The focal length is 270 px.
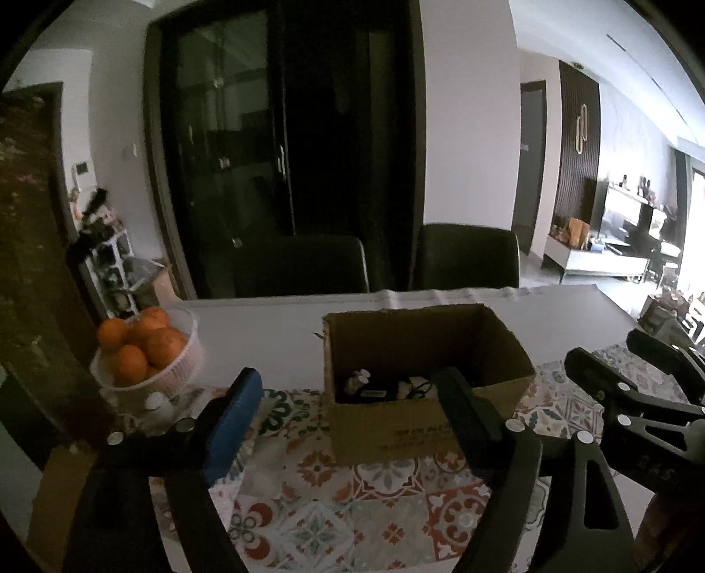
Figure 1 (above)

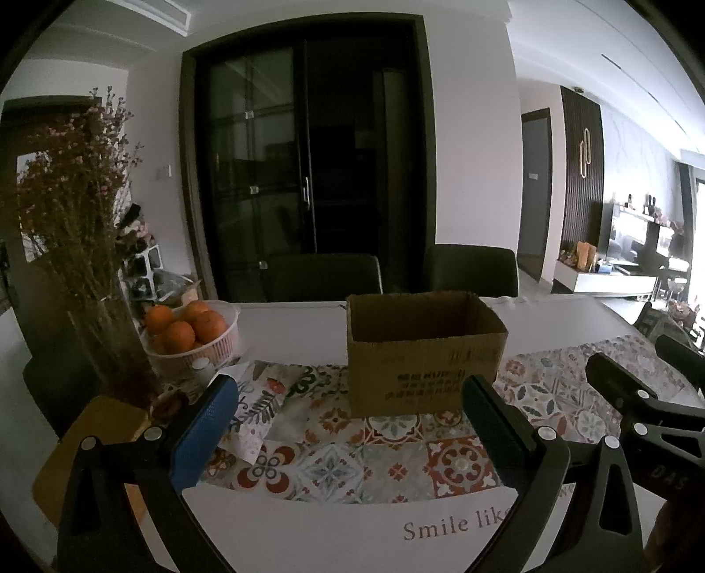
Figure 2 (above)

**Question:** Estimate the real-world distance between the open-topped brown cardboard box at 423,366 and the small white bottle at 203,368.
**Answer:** ~37 cm.

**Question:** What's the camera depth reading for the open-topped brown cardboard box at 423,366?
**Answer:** ~36 cm.

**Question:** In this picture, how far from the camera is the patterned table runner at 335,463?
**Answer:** ~33 cm.

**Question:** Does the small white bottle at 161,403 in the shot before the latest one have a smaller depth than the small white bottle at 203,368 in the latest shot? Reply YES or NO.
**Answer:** YES.

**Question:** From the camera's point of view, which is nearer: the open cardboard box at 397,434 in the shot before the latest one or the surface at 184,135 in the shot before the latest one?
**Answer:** The open cardboard box at 397,434 in the shot before the latest one.

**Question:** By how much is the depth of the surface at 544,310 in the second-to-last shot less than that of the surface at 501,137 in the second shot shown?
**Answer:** 64 cm.

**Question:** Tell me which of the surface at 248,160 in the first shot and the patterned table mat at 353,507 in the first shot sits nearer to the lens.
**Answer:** The patterned table mat at 353,507 in the first shot.

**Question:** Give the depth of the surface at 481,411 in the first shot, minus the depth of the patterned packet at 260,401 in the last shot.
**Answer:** -30 cm.

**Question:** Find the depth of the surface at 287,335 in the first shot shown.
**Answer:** ~55 cm.

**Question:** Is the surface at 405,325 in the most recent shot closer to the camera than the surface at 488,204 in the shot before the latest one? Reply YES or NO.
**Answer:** YES.

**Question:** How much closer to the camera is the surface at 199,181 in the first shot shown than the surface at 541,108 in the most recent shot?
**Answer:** 59 cm.

